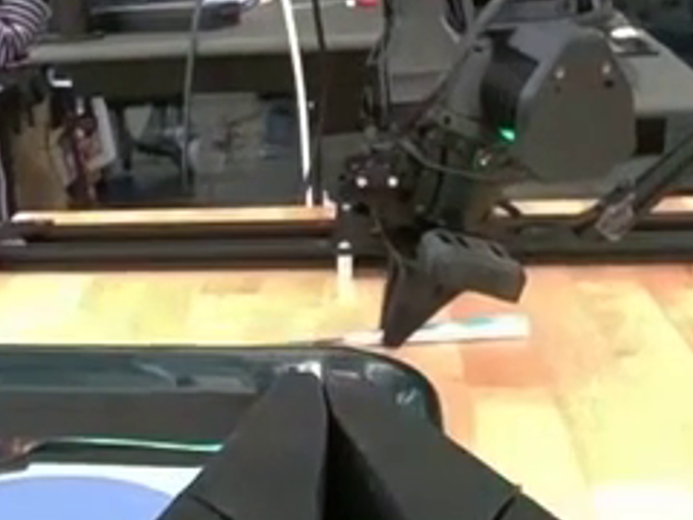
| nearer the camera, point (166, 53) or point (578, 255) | point (578, 255) |
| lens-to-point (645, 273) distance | 76 centimetres |
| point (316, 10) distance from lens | 109 centimetres |
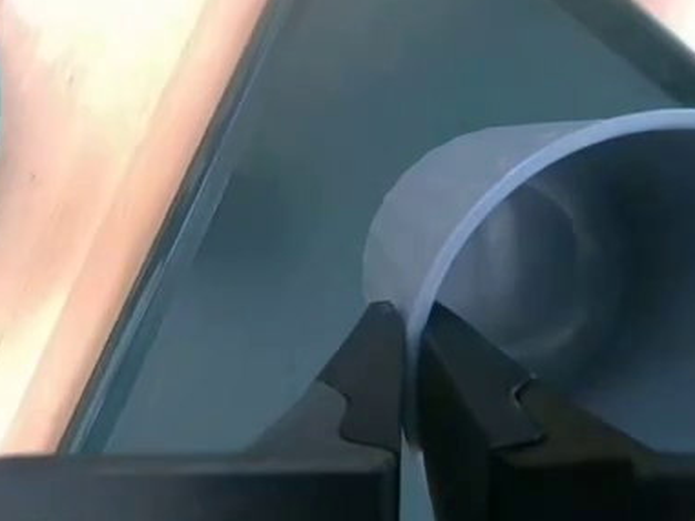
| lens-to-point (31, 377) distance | 26 centimetres |
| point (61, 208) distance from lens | 26 centimetres |
